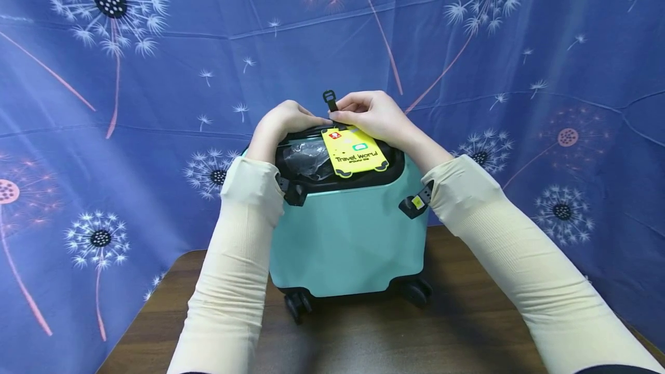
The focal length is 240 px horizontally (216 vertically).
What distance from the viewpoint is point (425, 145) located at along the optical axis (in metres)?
0.281

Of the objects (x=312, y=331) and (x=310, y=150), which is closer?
(x=310, y=150)

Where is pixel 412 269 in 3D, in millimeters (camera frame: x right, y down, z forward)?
(167, 176, 465)

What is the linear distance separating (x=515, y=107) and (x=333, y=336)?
0.675 metres

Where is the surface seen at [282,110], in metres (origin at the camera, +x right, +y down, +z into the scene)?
(-0.058, -0.112, 0.317)

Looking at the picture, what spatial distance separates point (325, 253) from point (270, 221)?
186 mm

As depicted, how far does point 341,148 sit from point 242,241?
0.176 metres

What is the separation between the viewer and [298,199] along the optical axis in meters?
0.327

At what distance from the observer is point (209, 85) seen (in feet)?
1.511

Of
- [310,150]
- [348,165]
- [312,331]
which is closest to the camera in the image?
[348,165]

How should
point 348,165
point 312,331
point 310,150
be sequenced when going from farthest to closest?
point 312,331 > point 310,150 > point 348,165

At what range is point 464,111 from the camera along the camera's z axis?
518 millimetres

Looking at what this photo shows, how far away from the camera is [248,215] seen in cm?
25.6

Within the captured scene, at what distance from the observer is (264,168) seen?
27.0 centimetres

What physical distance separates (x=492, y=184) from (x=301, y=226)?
26.7 centimetres

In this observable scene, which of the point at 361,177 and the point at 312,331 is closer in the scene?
the point at 361,177

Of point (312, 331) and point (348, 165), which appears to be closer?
point (348, 165)

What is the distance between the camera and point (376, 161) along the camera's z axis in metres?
0.295

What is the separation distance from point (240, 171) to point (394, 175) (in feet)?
0.678

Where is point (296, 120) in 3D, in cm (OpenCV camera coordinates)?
(-4.0, -10.0, 32.3)

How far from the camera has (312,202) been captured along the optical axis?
1.209 feet

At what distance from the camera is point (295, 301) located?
519 millimetres

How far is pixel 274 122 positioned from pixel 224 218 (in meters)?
0.139
